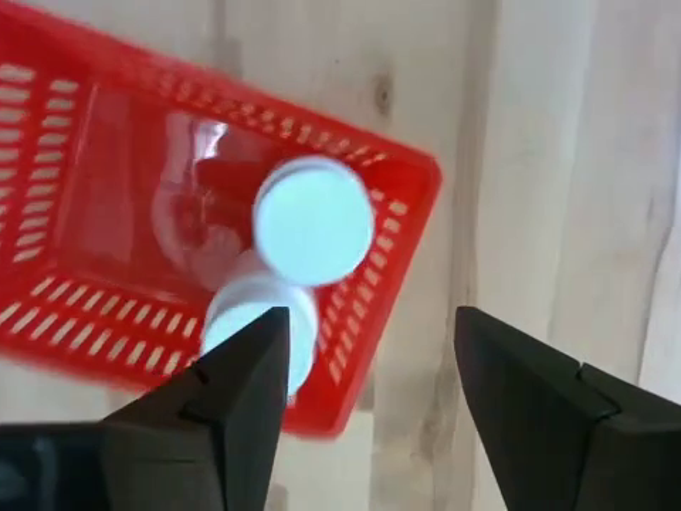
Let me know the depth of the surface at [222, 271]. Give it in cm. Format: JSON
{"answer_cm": 21.2}
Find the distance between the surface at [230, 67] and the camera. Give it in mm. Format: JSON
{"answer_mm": 194}
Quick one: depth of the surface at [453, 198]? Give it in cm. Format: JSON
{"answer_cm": 21.6}
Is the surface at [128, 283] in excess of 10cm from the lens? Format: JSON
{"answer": true}
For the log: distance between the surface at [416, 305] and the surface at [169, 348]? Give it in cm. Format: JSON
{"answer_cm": 11.6}
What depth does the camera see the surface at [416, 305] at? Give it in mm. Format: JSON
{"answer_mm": 227}
